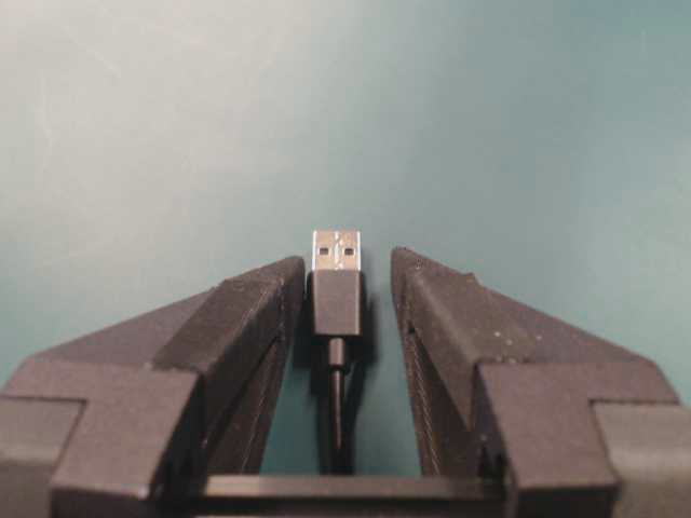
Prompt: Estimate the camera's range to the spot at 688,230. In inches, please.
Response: I'd say 6.3 in.

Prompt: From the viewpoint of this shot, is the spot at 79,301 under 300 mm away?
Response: Yes

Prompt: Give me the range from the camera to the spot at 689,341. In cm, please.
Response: The camera is 15.1 cm from the spot at 689,341.

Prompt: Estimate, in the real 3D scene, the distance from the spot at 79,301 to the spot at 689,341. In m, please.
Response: Roughly 0.131 m.

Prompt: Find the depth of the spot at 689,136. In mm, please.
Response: That's 166 mm.

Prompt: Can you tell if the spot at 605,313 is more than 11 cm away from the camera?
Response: Yes

